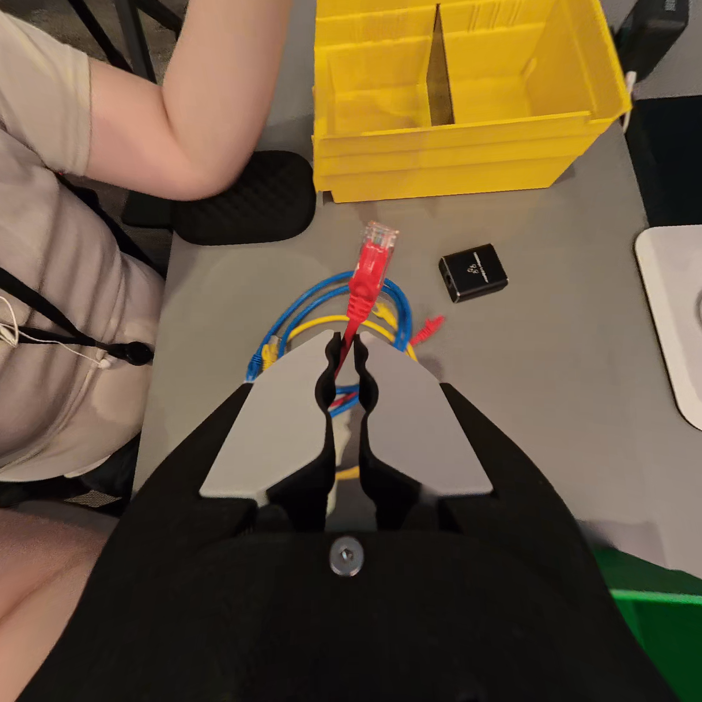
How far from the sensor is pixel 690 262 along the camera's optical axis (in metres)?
0.322

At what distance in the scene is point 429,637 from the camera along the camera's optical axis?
41mm

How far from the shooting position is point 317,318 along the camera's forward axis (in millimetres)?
326

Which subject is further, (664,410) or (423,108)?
(423,108)

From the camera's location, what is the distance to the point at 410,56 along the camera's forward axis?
14.99 inches

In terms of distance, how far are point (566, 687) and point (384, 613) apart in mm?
24

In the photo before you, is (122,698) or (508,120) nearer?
(122,698)

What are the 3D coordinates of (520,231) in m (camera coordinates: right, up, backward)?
(0.201, 0.142, -0.351)

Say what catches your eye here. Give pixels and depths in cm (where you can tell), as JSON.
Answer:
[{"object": "switch", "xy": [473, 272], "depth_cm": 32.0}, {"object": "flat red cord", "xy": [370, 273]}]

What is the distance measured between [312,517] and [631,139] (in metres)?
0.585

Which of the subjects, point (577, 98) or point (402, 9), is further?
point (402, 9)

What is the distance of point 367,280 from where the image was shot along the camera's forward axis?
4.56 inches

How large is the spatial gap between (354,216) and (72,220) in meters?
0.319

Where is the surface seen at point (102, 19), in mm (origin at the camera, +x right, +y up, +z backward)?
(-1340, 1788, -1589)

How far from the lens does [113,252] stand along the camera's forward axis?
380 mm

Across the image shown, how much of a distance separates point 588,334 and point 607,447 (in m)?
0.116

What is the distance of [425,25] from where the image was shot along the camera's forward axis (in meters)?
0.355

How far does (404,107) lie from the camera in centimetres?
40.3
